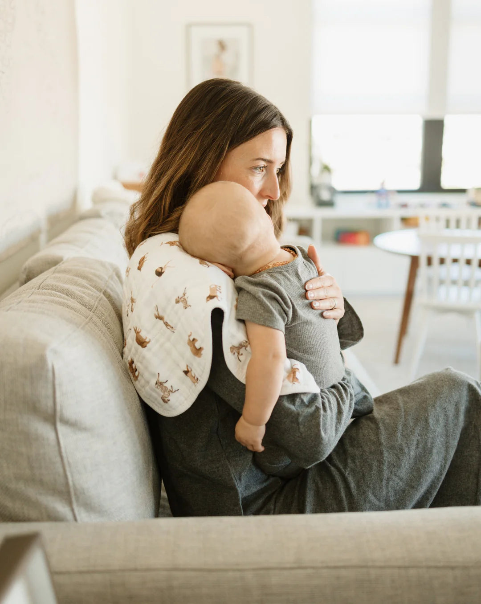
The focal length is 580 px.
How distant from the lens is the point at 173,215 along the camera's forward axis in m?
1.17

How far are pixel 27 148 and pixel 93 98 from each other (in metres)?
1.62

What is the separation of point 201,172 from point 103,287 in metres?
0.31

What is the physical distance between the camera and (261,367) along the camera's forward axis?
900mm

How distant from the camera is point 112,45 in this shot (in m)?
3.83

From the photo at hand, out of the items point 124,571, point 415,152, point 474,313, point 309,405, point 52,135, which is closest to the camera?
point 124,571

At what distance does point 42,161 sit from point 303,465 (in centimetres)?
139

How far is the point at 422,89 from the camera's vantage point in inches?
189

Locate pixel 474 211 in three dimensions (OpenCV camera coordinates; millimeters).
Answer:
(1522, -589, 3762)

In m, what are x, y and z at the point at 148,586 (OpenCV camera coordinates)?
(-0.10, 0.32, 0.66)

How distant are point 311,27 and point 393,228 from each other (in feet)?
5.73

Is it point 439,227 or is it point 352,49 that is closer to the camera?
point 439,227

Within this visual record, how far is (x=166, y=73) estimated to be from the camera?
477 centimetres

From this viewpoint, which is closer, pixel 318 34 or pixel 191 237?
pixel 191 237

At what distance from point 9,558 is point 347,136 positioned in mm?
5055

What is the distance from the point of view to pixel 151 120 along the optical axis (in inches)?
189

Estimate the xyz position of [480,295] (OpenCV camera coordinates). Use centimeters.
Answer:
(123, -3, 297)

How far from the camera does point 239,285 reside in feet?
3.28

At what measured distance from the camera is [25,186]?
164cm

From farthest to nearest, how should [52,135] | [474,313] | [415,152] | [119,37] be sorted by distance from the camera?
[415,152], [119,37], [474,313], [52,135]

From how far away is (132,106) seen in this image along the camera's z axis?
15.7 feet

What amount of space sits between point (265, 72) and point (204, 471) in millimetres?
4376

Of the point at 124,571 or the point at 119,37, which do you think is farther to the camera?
the point at 119,37
